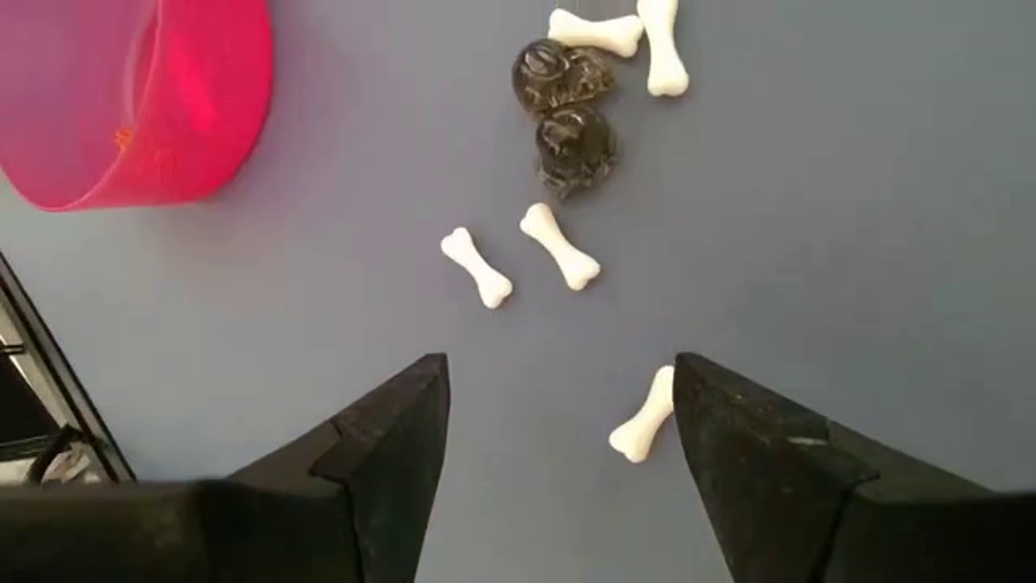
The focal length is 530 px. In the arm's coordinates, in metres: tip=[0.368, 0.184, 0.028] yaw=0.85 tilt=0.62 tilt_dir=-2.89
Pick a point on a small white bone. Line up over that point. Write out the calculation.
Small white bone: at (538, 225)
Spot straight below the gripper: (611, 364)
Offset right in the picture ~ -0.018 m
Offset up in the picture ~ 0.034 m
Picture right, in the arm's axes = (cos(yaw), sin(yaw)) = (cos(0.85), sin(0.85)) = (0.660, 0.751)
Picture up, in the arm's axes = (-sin(yaw), cos(yaw)) = (-0.751, 0.660)
Move = offset right * picture right + offset up * picture up = -0.018 * (0.660, 0.751) + 0.034 * (-0.751, 0.660) = (-0.037, 0.009) m
New position = tip + move = (0.368, 0.184) + (-0.037, 0.009) = (0.331, 0.193) m
Length of the move = sqrt((-0.037)**2 + 0.009**2) = 0.038 m
Lined up before the move (within 0.02 m)? 0.038 >= 0.02, so no
